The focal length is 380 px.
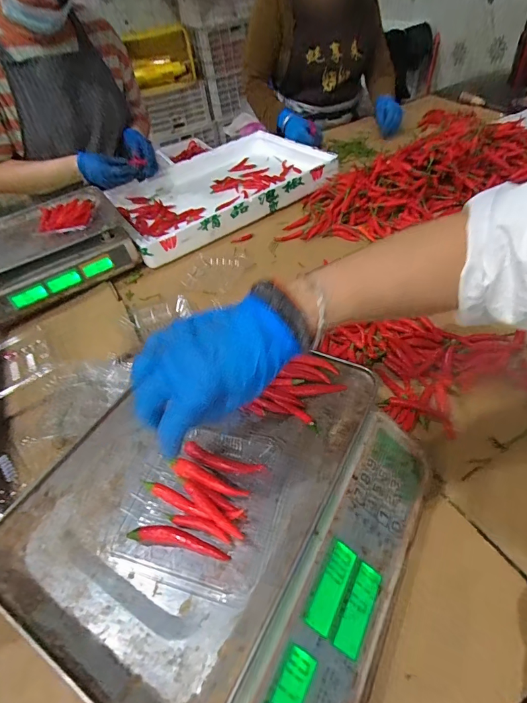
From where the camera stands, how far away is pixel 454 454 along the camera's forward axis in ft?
1.465

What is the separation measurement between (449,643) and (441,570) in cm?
5.8

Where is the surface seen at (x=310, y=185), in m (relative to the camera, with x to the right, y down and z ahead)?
(0.109, -0.381, 0.866)

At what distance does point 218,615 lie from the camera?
26.9cm

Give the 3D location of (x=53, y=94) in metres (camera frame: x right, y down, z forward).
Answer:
(-0.466, -0.570, 0.834)

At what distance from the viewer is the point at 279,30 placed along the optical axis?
1006mm

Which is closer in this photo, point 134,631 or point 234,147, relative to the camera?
point 134,631

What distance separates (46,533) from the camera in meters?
0.324

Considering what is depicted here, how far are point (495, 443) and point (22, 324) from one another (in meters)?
0.796

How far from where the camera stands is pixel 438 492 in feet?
1.377

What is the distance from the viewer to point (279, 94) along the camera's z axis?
112.6 centimetres

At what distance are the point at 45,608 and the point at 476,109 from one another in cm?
149.4

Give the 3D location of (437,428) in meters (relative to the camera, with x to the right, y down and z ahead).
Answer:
(0.217, 0.096, 0.469)

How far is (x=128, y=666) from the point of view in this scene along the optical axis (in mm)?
254

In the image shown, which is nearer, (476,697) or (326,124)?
(476,697)

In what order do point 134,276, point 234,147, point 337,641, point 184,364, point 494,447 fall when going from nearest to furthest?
point 184,364 → point 337,641 → point 494,447 → point 134,276 → point 234,147

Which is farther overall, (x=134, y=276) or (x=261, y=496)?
(x=134, y=276)

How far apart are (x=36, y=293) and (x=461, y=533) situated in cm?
76.8

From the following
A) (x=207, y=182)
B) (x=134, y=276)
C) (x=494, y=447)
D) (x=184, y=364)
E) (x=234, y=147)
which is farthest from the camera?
(x=234, y=147)

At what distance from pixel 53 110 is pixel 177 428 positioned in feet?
3.002

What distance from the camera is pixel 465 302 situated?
28.6 centimetres

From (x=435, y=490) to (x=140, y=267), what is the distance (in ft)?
2.216

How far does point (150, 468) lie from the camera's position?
355 millimetres
